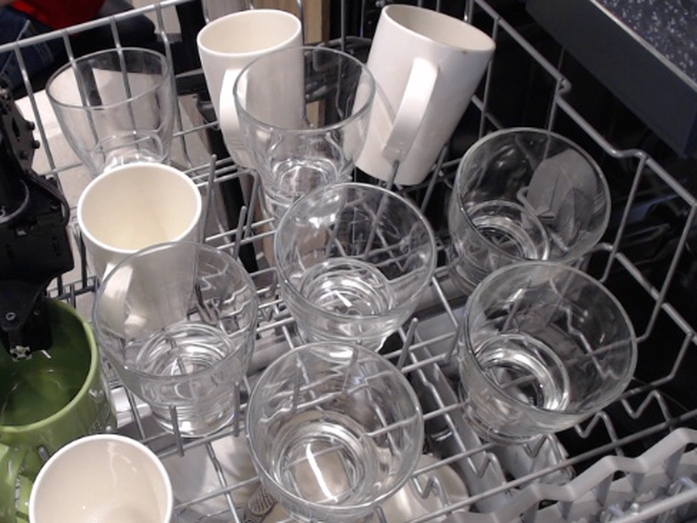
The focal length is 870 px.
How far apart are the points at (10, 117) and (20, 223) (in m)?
0.059
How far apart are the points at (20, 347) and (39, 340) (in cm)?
4.8
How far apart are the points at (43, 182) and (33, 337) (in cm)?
10.1
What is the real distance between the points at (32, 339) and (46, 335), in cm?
1.5
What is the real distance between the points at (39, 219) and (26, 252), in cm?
2.4
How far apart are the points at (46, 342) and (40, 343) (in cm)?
1.1
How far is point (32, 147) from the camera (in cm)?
46.3
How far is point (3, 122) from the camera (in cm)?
41.0
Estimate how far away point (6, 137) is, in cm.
41.6
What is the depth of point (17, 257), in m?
0.472
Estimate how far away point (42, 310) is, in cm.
49.0
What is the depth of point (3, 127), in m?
0.411
